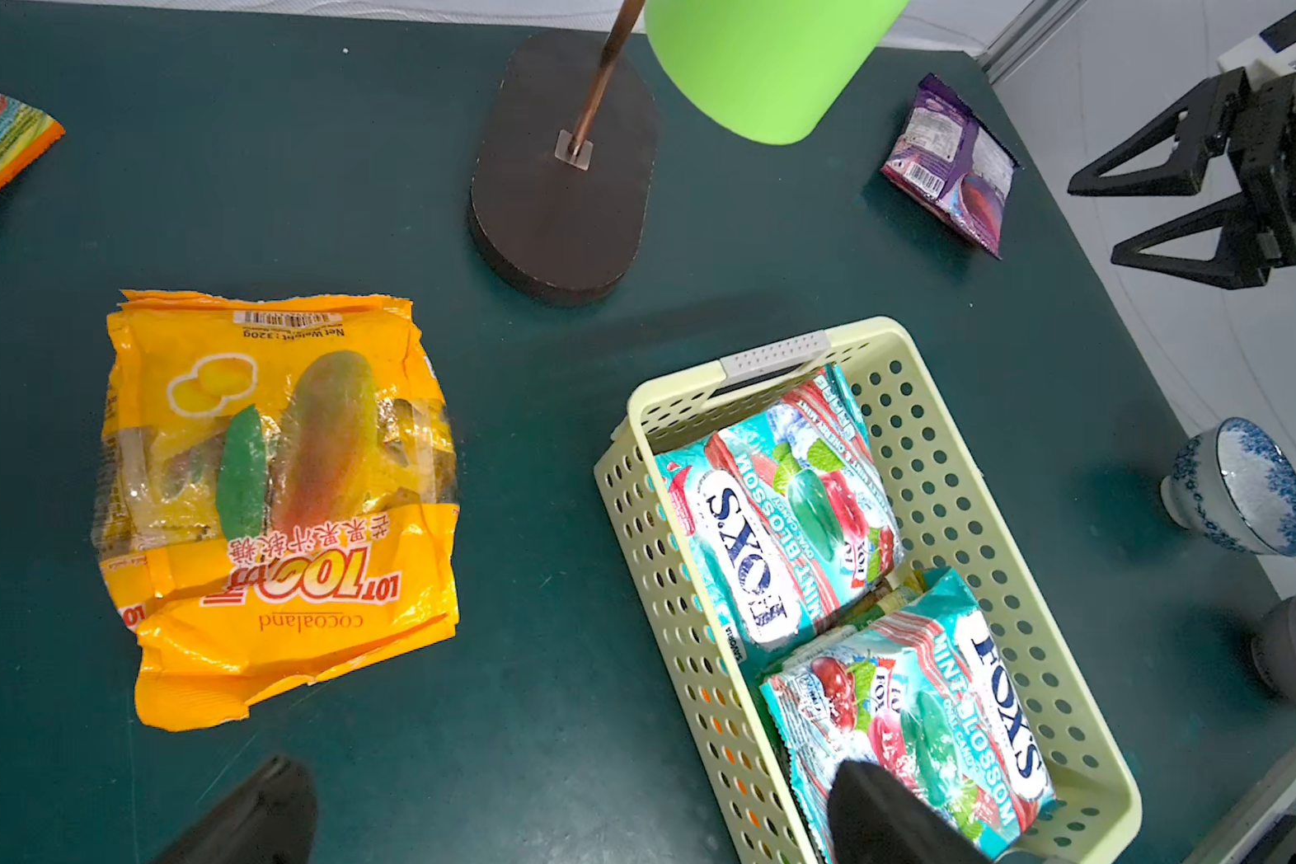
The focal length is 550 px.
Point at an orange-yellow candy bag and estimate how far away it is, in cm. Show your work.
Location: (276, 486)
Opposite edges: (275, 302), (275, 694)
Apparent size = 694 - 302 = 392 px
Real size ≈ 16.2 cm
Distance = focal length * real size / apparent size = 550 * 16.2 / 392 = 22.7 cm
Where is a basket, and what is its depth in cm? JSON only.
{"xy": [952, 523], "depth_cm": 34.4}
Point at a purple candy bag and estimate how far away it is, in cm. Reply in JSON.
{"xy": [952, 166], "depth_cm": 50.8}
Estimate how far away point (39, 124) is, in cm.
29.2
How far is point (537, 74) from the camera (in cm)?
39.5
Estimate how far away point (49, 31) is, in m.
0.316
